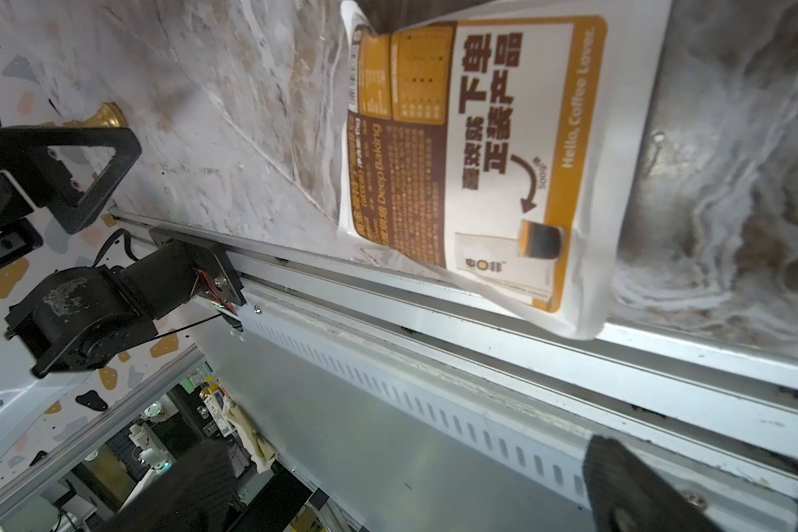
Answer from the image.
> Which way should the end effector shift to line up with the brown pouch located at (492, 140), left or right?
right
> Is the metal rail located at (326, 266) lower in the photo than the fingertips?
nope
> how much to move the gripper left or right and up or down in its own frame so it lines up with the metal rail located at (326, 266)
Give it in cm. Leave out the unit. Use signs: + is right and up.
-6.0, -4.4
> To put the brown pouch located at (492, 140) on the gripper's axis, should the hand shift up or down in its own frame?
up
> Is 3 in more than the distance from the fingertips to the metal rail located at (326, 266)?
nope
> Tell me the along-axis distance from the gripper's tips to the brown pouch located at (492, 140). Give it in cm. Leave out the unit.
5.1
